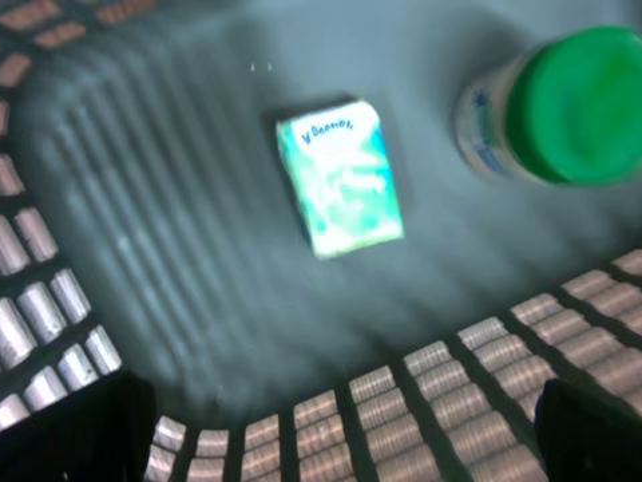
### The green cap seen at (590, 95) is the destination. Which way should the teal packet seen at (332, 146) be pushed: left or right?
right

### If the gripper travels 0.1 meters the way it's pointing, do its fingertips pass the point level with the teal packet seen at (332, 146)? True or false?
false

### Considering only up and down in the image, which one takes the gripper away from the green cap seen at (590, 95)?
down

